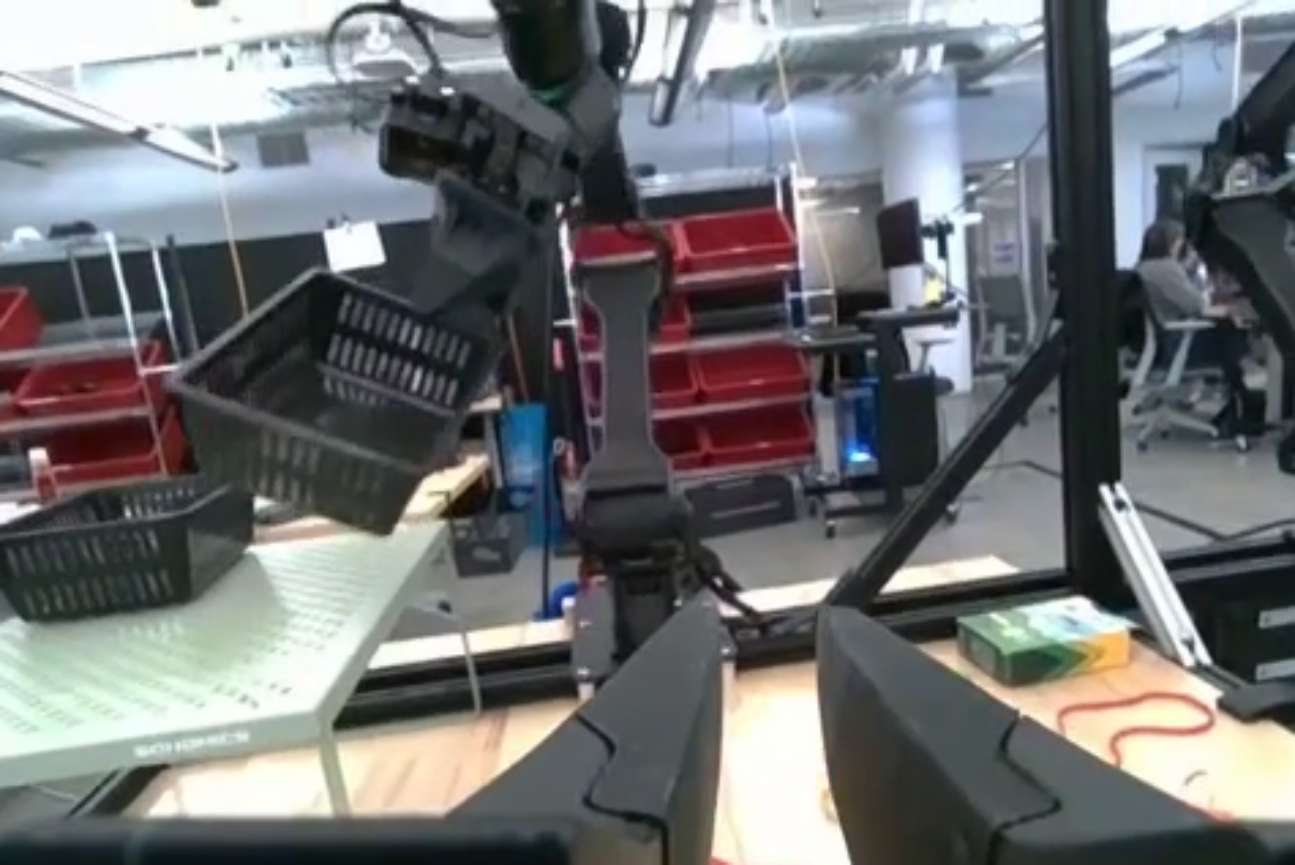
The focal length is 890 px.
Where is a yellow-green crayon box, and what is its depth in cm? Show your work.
Pixel: (1040, 642)
Edge pixels: (963, 656), (1129, 626)
Span in the image = √((1129 - 963)² + (656 - 626)²) = 169 px
Actual span ≈ 11.6 cm
Depth = focal length × actual span / span in the image = 890 × 11.6 / 169 = 61.1 cm
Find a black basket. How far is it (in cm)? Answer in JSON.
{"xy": [331, 391], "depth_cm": 49.4}
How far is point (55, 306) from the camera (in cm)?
409.9
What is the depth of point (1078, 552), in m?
0.704
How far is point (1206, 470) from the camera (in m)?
3.849
